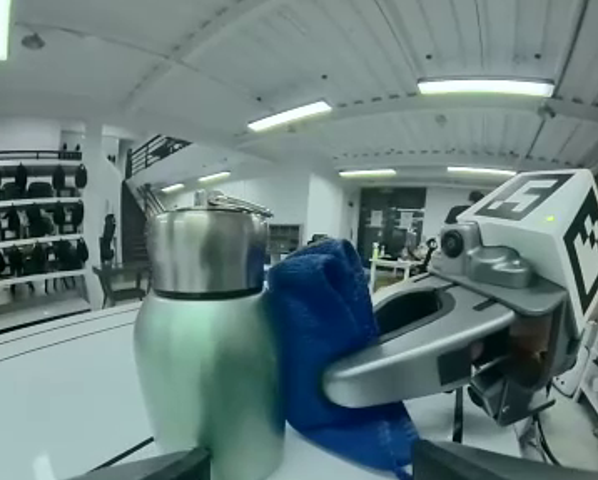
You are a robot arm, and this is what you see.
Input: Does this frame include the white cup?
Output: No
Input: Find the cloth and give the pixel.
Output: (333, 347)
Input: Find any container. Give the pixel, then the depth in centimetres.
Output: (211, 363), 9.1 cm
